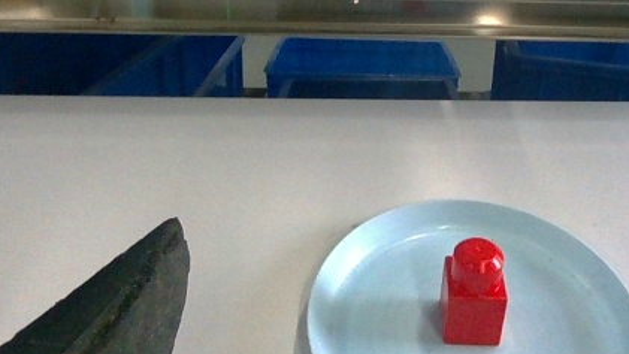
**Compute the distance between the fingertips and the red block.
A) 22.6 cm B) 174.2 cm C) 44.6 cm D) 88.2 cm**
A)

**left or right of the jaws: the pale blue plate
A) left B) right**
A)

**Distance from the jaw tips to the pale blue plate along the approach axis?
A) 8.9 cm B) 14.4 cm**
B)

